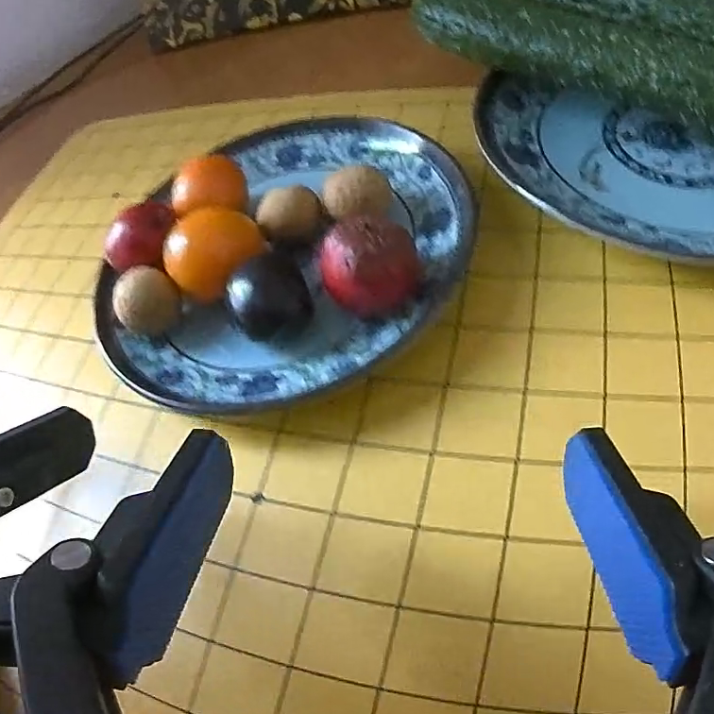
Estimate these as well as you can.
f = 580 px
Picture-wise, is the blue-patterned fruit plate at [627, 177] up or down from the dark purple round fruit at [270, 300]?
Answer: up
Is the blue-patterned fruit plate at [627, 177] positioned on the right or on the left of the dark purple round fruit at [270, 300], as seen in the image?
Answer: right
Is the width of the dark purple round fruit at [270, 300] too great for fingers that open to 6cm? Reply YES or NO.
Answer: NO
